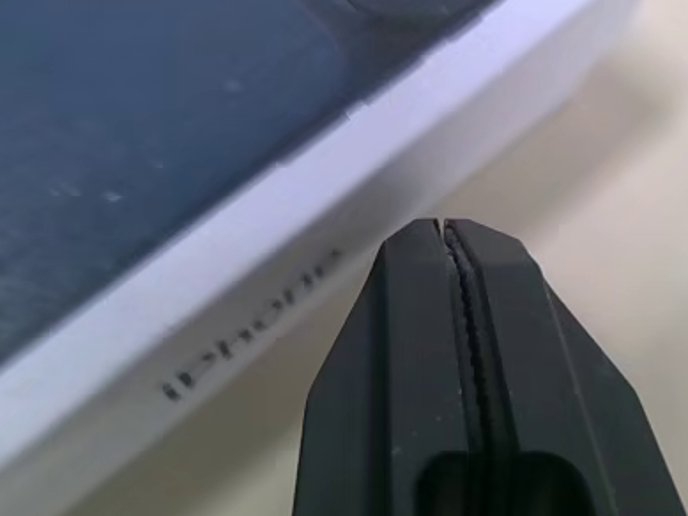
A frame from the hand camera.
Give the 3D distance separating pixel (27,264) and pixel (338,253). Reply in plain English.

The real-world distance between pixel (27,264) and pixel (338,253) is approximately 4.1 cm.

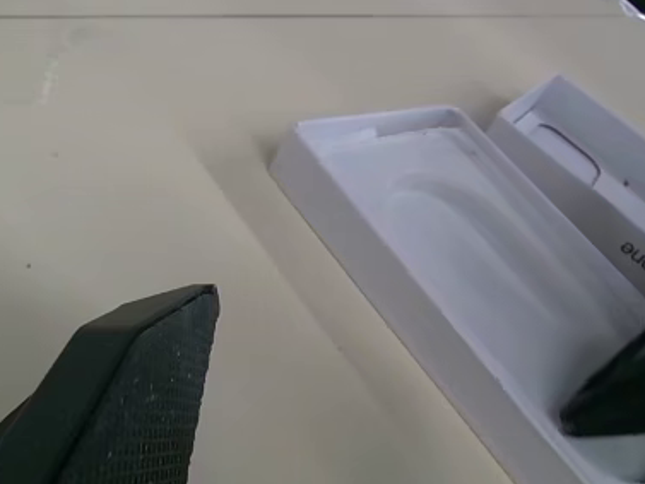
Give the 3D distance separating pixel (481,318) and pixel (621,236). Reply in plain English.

The real-world distance between pixel (481,318) and pixel (621,236) is approximately 9.5 cm.

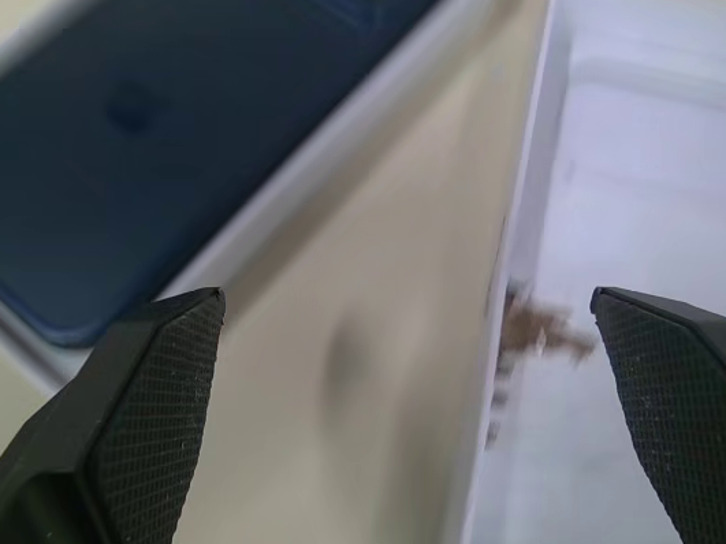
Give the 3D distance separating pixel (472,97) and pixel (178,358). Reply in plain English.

The real-world distance between pixel (472,97) and pixel (178,358) is approximately 16.9 cm.

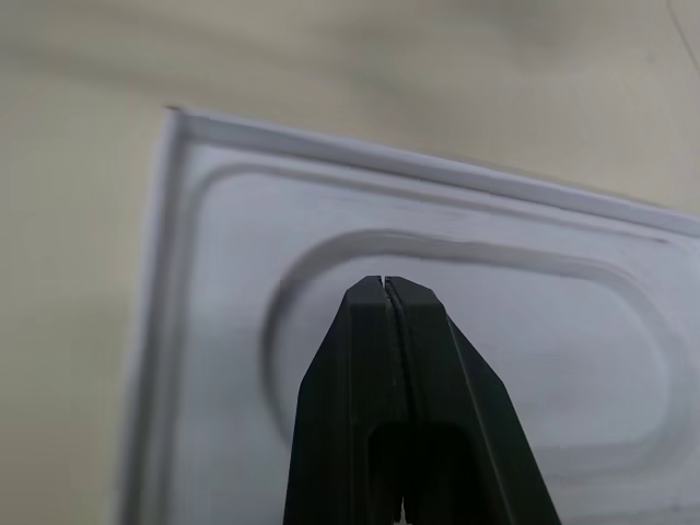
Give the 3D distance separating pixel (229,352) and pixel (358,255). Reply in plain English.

The real-world distance between pixel (229,352) and pixel (358,255) is approximately 4.1 cm.

